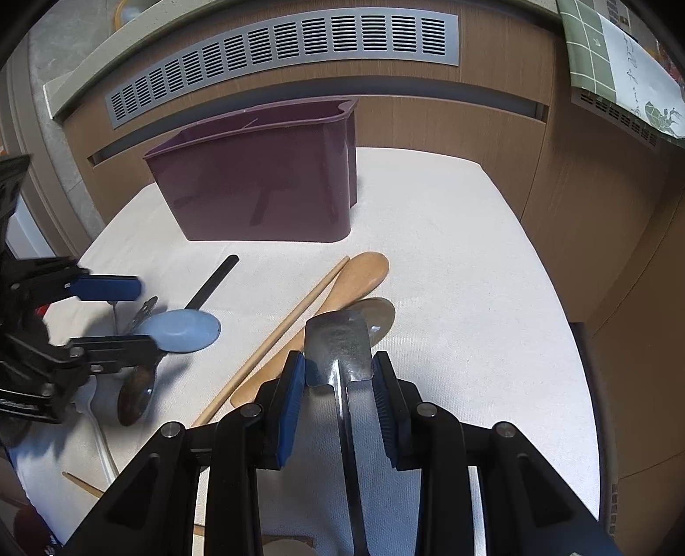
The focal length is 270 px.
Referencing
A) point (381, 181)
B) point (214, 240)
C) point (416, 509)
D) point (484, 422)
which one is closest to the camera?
point (416, 509)

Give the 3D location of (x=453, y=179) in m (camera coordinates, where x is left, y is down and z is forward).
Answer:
(-0.136, -0.121, 0.295)

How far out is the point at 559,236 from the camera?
0.402 metres

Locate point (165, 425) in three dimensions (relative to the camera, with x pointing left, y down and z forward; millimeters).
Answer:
(56, 46, 62)

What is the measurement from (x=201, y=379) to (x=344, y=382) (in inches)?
3.81

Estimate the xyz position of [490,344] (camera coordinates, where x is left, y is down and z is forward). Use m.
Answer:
(-0.095, 0.041, 0.150)

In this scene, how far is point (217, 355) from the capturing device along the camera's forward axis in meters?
0.158

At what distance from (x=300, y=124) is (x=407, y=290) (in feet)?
0.436

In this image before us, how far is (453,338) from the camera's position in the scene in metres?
0.155

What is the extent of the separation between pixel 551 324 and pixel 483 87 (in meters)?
0.320

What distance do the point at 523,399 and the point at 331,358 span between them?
11.7 centimetres

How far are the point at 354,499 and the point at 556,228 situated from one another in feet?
1.778

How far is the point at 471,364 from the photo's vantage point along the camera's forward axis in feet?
0.465

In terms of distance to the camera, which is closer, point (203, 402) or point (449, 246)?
point (203, 402)

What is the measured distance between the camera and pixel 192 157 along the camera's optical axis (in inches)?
6.86

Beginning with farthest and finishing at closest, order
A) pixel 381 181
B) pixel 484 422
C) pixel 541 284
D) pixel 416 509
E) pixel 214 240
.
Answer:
pixel 381 181, pixel 214 240, pixel 541 284, pixel 484 422, pixel 416 509

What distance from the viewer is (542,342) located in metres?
0.144

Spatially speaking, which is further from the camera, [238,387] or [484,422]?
[238,387]

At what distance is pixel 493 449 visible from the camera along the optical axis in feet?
0.188

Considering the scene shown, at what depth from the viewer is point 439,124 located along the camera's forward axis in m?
0.318

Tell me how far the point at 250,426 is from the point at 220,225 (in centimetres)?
20.3

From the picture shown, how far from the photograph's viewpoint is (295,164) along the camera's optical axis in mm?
174

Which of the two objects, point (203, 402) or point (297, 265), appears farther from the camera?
point (297, 265)
